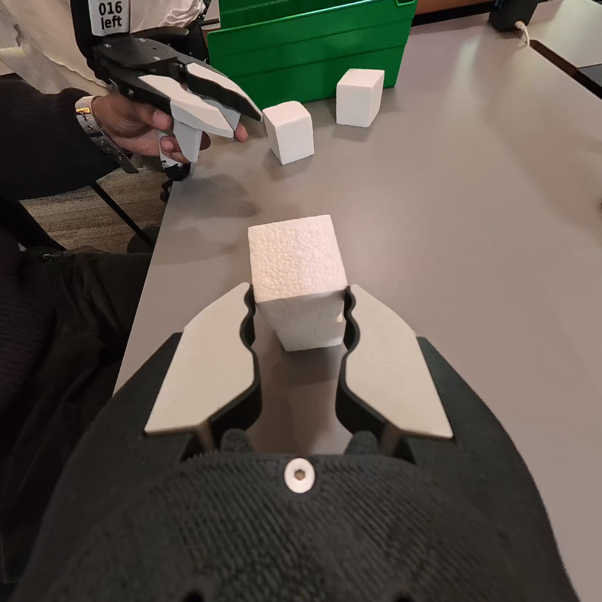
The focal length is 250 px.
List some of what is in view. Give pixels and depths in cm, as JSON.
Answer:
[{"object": "grey table", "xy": [456, 228], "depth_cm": 25.8}, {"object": "green bin", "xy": [309, 42], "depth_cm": 34.7}, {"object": "white foam block", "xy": [296, 254], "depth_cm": 13.7}]

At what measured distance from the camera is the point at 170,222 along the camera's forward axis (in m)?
0.31

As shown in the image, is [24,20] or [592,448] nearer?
[592,448]

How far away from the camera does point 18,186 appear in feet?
1.09

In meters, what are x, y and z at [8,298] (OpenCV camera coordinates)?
(-0.309, -0.003, 0.267)

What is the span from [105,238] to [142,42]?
1.45 metres

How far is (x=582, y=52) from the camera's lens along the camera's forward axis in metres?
0.39

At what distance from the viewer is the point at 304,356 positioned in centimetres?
21.2

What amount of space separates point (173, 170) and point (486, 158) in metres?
0.39

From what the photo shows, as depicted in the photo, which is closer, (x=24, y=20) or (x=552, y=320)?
(x=552, y=320)

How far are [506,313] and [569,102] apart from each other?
0.36 m

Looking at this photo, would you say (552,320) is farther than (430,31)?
No

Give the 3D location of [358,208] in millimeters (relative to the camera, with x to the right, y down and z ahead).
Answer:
(65, -106, 288)

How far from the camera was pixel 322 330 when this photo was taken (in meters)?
0.18

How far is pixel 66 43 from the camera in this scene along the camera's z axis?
727mm

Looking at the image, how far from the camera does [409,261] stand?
246mm

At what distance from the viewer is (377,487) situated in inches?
1.93

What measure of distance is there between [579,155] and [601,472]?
1.075 ft
